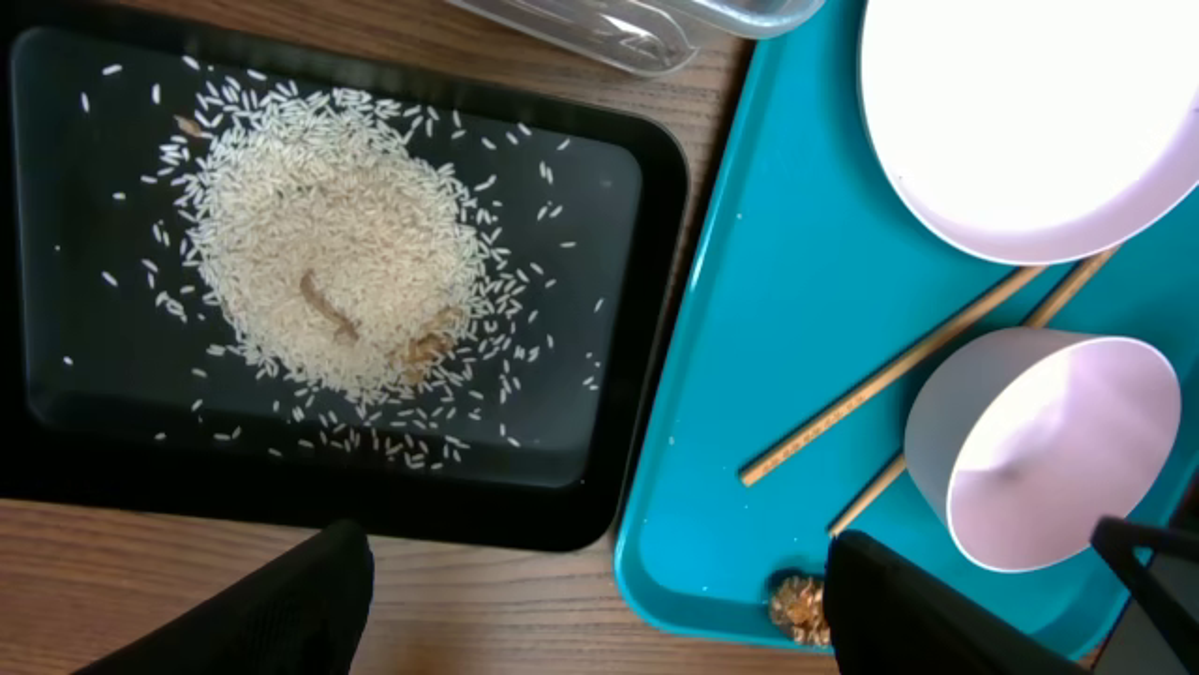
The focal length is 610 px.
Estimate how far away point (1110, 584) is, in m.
0.35
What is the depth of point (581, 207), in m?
0.27
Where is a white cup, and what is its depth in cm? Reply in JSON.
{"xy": [1046, 411], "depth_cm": 31.7}
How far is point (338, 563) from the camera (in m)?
0.08
